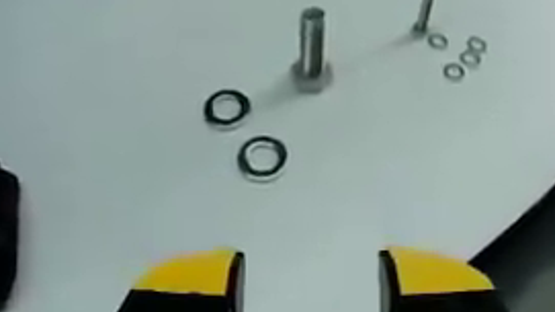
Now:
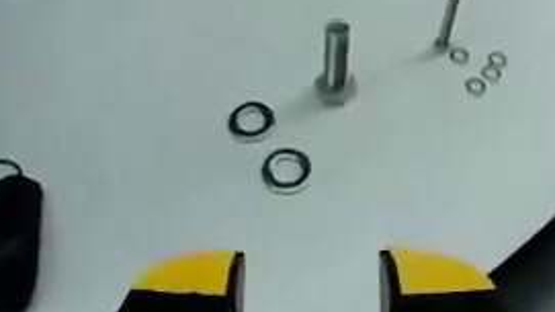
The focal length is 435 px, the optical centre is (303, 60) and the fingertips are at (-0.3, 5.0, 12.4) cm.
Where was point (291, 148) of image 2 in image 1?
[267, 136]
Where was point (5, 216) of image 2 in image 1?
out of view
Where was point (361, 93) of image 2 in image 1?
[338, 80]
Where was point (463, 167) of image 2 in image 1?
[441, 154]
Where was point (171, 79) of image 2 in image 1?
[147, 68]
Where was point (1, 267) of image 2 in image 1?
out of view
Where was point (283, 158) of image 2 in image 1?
[259, 146]
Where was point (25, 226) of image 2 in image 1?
[3, 220]
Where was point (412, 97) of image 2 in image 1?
[390, 84]
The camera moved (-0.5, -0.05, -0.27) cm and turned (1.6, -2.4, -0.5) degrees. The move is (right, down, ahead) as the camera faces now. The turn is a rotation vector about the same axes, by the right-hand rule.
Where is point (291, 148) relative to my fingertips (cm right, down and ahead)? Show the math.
In image 1: (267, 136)
Lens distortion: small
Without the rotation = (267, 136) rotated by (-1.6, 2.4, 0.5) degrees = (284, 148)
Disparity in x = 284 - 291 = -7 px, too small to triangulate
Estimated depth ≈ 31.4 cm
Right of the camera = (x - centre x) · depth / focal length = (291 - 303) · 31.4 / 435 = -0.9 cm
Down from the camera = (y - centre y) · depth / focal length = (148 - 60) · 31.4 / 435 = 6.4 cm
From the fingertips = (right, down, depth) - fingertips = (-0.9, 6.4, 31.4) - (-0.3, 5.0, 12.4) = (-0.6, 1.4, 19.0) cm
Between the fingers? no
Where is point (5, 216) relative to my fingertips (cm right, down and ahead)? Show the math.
In image 1: out of view, so can't triangulate
Estimated depth ≈ 24.5 cm
Right of the camera ≈ -21.7 cm
Down from the camera ≈ 11.3 cm
From the fingertips = (right, down, depth) - fingertips = (-21.7, 11.3, 24.5) - (-0.3, 5.0, 12.4) = (-21.4, 6.3, 12.1) cm
Between the fingers? no
